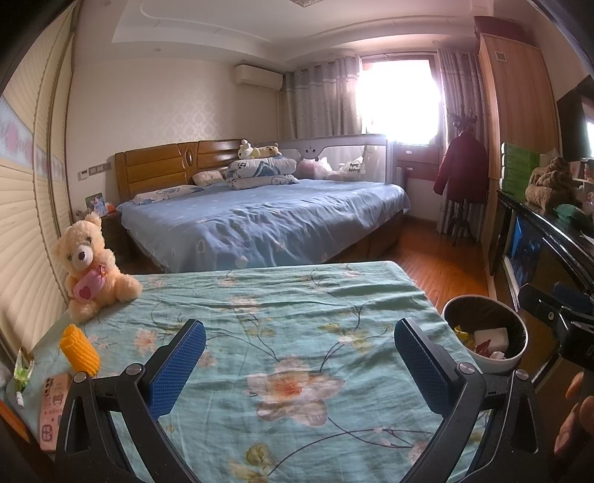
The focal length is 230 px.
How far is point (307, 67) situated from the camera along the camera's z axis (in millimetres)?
2509

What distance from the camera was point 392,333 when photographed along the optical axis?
0.31m

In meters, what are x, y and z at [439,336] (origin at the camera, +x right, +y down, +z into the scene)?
(0.211, 0.124, 0.288)

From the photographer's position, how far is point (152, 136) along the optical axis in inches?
72.22

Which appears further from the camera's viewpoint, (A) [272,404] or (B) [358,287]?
(B) [358,287]

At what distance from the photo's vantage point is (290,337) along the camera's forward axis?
0.32 m

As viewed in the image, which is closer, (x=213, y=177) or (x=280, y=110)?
(x=213, y=177)

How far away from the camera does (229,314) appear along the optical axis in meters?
0.37

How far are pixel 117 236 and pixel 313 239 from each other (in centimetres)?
185.2

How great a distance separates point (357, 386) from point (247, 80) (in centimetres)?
338.9

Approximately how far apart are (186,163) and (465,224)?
3.13 meters

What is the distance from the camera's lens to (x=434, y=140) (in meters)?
2.05

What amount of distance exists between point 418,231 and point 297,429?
246.1cm

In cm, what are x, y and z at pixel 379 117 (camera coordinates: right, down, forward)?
(98.3, -171.8, 239.0)

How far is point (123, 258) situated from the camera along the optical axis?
164.8 cm

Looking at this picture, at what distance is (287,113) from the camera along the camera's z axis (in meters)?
3.00

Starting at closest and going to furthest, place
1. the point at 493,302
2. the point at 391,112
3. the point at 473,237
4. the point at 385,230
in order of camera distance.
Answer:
the point at 493,302
the point at 385,230
the point at 473,237
the point at 391,112

